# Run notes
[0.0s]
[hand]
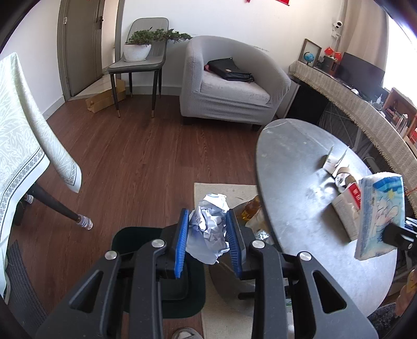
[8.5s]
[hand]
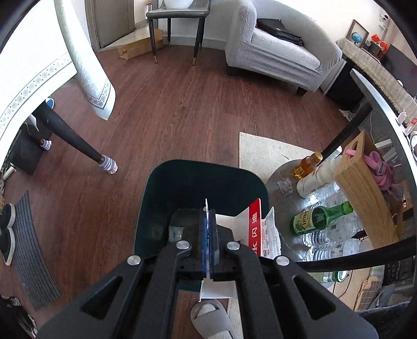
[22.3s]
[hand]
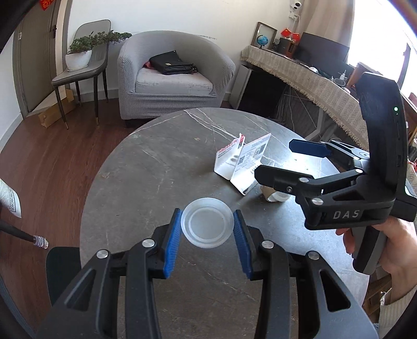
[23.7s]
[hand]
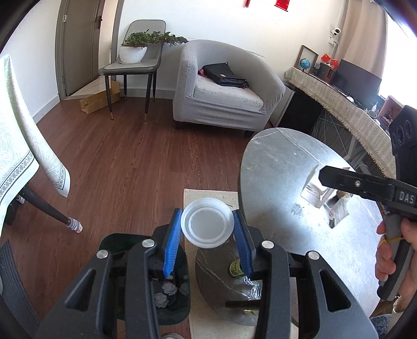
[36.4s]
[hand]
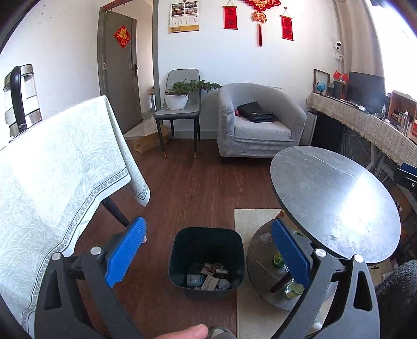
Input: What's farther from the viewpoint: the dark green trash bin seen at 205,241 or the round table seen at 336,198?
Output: The dark green trash bin
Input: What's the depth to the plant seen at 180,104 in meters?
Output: Approx. 1.345 m
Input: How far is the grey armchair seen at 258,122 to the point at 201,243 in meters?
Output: Approx. 1.063 m
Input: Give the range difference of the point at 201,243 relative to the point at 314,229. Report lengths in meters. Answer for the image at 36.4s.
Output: Approx. 0.347 m
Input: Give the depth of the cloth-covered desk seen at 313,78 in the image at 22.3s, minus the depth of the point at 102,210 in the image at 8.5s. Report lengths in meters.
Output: 0.209 m
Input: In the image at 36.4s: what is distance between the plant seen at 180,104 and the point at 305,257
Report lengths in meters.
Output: Approx. 1.470 m
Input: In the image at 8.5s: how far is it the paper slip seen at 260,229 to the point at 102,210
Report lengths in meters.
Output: Approx. 0.576 m
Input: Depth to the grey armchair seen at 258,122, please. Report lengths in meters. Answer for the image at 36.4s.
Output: Approx. 1.248 m
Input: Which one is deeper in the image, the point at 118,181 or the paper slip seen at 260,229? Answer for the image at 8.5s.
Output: The point at 118,181
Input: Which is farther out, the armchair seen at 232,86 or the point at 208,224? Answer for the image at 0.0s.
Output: The armchair seen at 232,86
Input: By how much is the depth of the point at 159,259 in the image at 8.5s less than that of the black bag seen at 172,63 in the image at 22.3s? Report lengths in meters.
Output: 0.846 m
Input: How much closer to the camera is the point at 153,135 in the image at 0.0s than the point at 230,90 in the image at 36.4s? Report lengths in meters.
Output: 0.299 m
